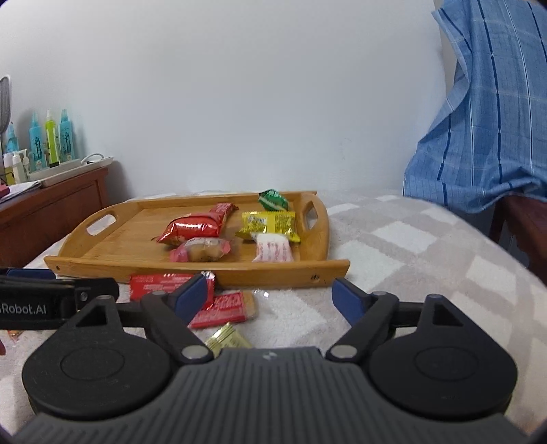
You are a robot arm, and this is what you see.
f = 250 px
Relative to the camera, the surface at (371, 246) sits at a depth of 30.2 cm.
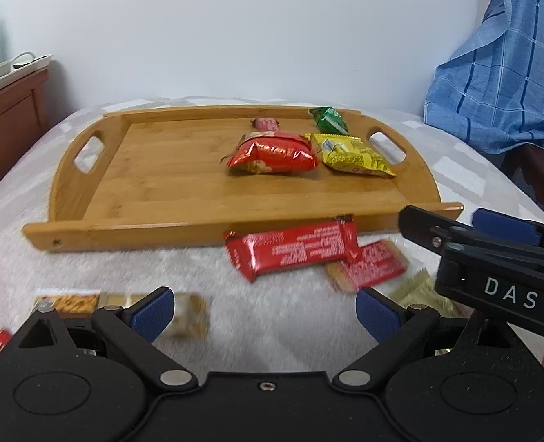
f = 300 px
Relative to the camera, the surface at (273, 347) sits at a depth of 16.9 cm.
